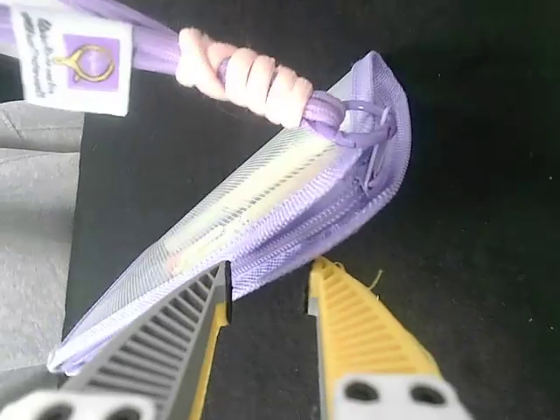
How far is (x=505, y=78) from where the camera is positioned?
0.202m

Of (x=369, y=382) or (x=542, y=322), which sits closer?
(x=369, y=382)

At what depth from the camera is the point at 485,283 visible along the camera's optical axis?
208mm

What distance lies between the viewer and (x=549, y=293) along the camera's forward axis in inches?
7.23

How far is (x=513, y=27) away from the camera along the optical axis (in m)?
0.199

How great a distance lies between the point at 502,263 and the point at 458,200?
0.040m

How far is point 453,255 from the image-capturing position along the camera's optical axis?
0.222 metres

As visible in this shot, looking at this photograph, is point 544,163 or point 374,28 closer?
point 544,163

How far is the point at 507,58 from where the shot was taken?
0.201 m

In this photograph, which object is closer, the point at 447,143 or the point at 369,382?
the point at 369,382

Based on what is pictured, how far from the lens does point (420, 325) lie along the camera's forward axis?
23.9 centimetres

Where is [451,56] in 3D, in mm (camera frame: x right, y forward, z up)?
(98, 226, 87)

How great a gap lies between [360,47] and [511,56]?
0.110m

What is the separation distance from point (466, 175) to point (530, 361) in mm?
97

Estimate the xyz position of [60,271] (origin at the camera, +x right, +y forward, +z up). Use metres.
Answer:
(-0.276, 0.500, -0.077)

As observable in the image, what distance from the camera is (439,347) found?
0.228m

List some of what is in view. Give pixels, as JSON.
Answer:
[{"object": "pink wrapped cord", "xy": [246, 79]}, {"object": "white label", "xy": [74, 57]}]

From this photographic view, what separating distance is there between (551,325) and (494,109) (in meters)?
0.109
